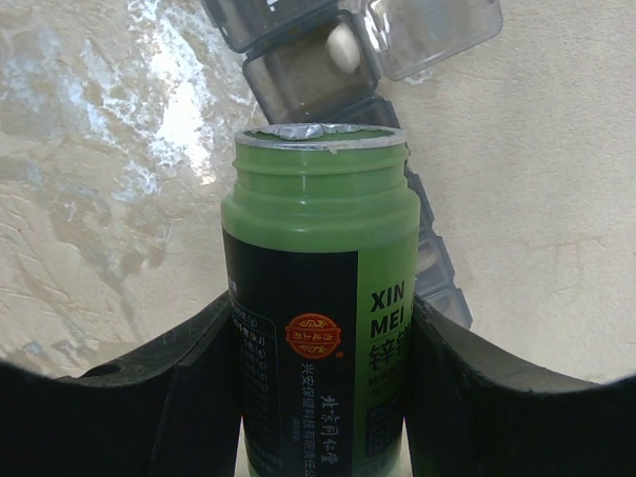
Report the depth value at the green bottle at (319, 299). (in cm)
Looking through the camera, the green bottle at (319, 299) is about 9.0 cm away.
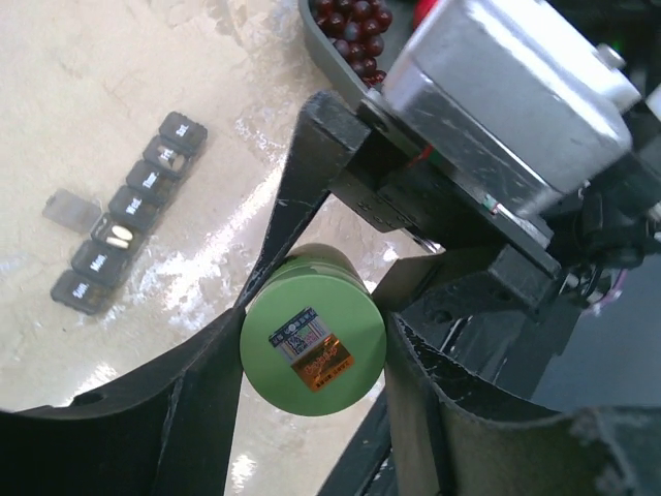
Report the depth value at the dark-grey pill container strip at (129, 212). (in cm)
Looking through the camera, the dark-grey pill container strip at (129, 212) is about 35.6 cm away.
